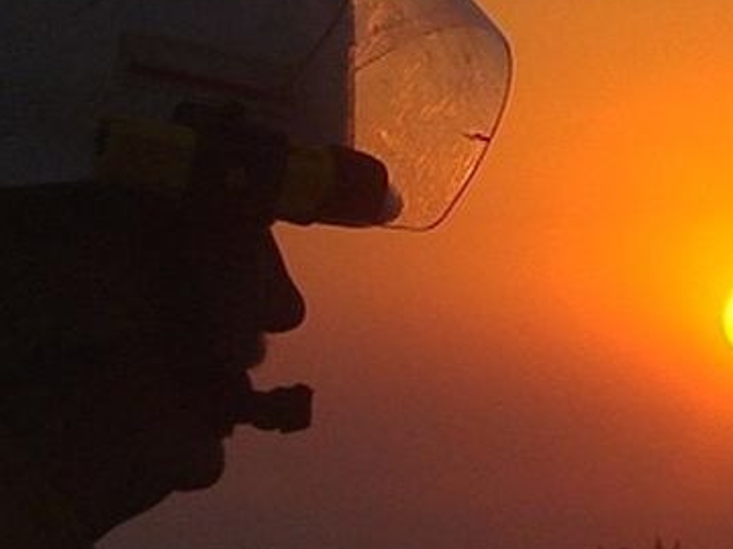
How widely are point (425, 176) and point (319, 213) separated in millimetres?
765

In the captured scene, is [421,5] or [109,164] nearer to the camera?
[109,164]

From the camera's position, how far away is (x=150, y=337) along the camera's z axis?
3.35 meters

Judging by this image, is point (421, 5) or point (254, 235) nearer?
point (254, 235)

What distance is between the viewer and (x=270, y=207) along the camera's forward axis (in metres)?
3.40

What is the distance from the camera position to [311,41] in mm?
3561

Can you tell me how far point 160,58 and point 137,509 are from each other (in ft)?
1.82

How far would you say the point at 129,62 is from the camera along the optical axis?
11.2 feet

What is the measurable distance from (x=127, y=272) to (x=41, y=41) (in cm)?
32

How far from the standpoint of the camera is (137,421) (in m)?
3.31

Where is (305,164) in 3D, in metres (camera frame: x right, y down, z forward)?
(-0.08, -0.14, 3.48)

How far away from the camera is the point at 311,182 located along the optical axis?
3.49m

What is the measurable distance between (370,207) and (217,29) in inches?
14.7

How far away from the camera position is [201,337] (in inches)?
133

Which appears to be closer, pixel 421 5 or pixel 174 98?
pixel 174 98

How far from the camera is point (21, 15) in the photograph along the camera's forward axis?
3437 mm

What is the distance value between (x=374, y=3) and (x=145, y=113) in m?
0.67

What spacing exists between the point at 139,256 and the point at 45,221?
0.12 m

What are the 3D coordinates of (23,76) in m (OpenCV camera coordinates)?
(-0.42, -0.24, 3.41)

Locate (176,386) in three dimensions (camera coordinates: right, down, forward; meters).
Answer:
(-0.23, 0.14, 3.37)

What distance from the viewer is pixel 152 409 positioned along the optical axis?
3.33m
